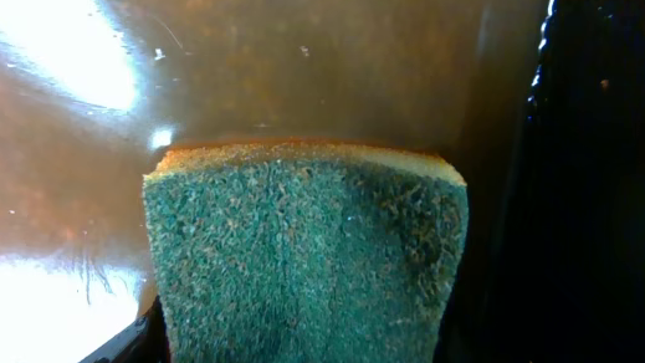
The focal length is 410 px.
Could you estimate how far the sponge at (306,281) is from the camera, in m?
0.083 meters
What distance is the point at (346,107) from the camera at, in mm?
88 millimeters
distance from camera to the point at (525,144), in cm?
9.0 centimeters
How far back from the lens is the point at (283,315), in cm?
8.5 centimeters
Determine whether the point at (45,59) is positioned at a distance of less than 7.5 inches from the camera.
yes
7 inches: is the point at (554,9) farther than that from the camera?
no
